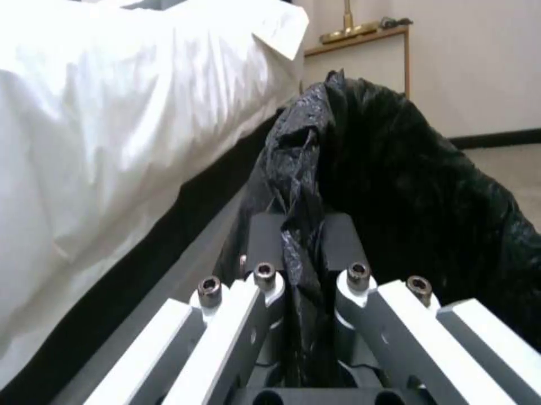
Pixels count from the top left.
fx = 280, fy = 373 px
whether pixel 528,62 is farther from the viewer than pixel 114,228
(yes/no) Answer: Yes.
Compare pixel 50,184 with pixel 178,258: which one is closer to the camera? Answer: Pixel 50,184.
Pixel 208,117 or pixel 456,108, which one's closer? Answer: Pixel 208,117.
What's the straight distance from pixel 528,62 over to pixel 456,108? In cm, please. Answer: Approx. 25.1 cm.
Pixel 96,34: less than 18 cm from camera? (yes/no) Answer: No.
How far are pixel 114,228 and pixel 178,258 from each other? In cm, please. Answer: Approx. 19.7 cm.
